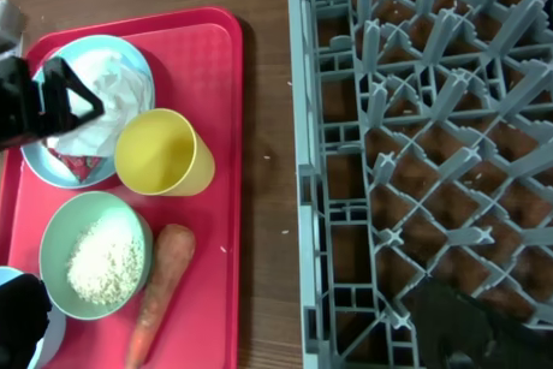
three-part end effector move to the red tray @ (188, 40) (inches):
left 1.9, up 0.1 and forward 15.3
the carrot left-right relation to gripper:
left
the carrot approach depth from the fingertips (inches):
8.5
the pale green bowl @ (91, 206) horizontal side vs hand:
left
axial distance tip to the pale green bowl (inches):
10.4
the cup @ (164, 159) sideways correction (inches):
left 2.6
